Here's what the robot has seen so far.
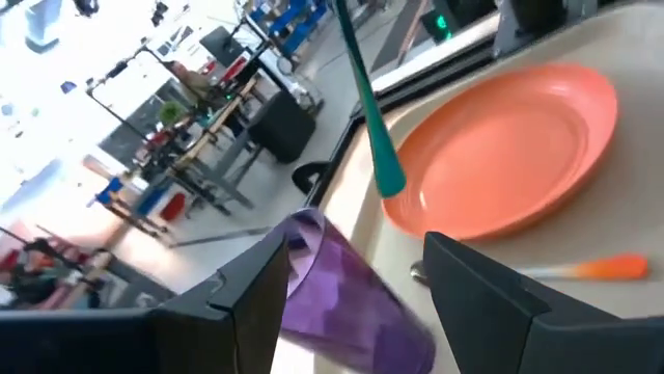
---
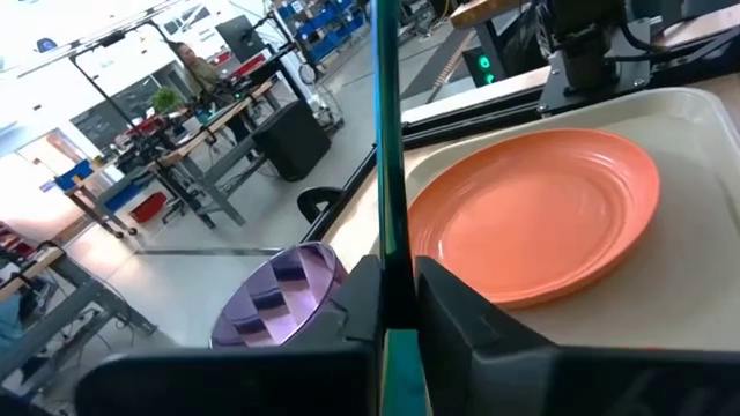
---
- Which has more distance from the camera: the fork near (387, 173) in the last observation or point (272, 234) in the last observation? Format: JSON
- {"value": "point (272, 234) in the last observation"}
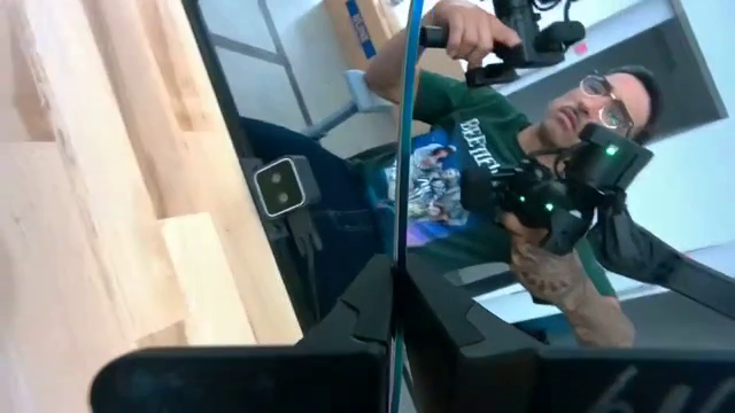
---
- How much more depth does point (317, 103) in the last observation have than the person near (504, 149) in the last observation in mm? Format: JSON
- {"value_mm": 1470}
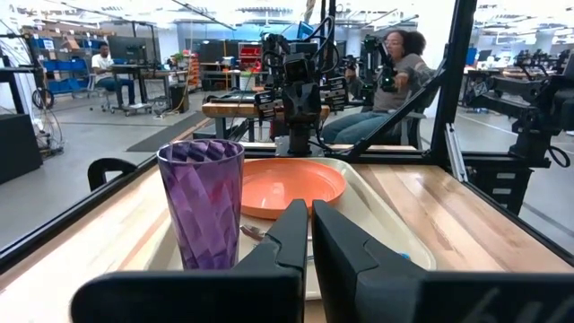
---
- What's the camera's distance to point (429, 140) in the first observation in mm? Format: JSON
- {"value_mm": 459}
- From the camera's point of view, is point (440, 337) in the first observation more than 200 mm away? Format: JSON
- {"value": true}
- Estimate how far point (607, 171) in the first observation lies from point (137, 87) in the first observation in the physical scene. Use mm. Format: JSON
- {"value_mm": 4608}
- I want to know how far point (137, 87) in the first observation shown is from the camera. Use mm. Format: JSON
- {"value_mm": 3930}
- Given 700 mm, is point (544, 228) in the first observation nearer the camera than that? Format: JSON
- {"value": true}
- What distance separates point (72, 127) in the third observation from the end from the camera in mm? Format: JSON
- {"value_mm": 3683}
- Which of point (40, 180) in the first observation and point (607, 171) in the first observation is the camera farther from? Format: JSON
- {"value": "point (40, 180) in the first observation"}
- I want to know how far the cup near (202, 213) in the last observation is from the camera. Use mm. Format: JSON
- {"value_mm": 285}
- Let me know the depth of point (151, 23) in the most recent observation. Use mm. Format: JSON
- {"value_mm": 5175}
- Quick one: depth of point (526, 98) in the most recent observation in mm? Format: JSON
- {"value_mm": 716}
